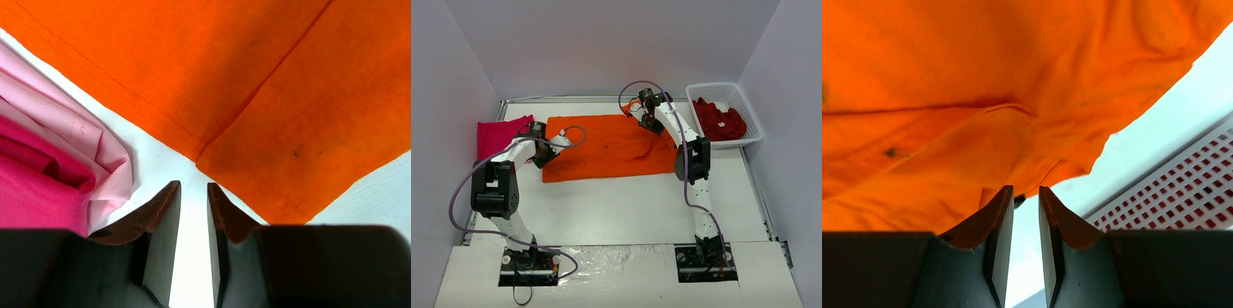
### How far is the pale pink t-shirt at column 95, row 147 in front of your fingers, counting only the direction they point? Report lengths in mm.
36 millimetres

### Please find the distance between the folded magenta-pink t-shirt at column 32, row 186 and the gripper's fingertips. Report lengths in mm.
93 millimetres

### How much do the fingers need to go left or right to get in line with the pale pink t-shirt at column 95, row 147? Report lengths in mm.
left by 70 millimetres

